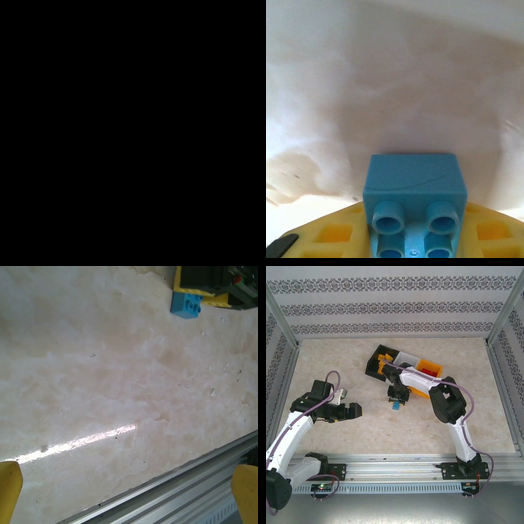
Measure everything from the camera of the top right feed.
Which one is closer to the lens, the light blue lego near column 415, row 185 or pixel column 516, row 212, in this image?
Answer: Going with the light blue lego near column 415, row 185.
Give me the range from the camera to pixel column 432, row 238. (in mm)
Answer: Around 70 millimeters.
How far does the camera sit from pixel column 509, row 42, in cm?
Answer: Somewhere near 5.8 centimeters.
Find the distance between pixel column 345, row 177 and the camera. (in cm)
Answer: 9.1 centimeters or so.
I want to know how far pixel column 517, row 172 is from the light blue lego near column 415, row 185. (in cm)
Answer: Around 4.3 centimeters, point to point.
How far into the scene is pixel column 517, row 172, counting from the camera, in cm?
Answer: Its depth is about 7.8 centimeters.
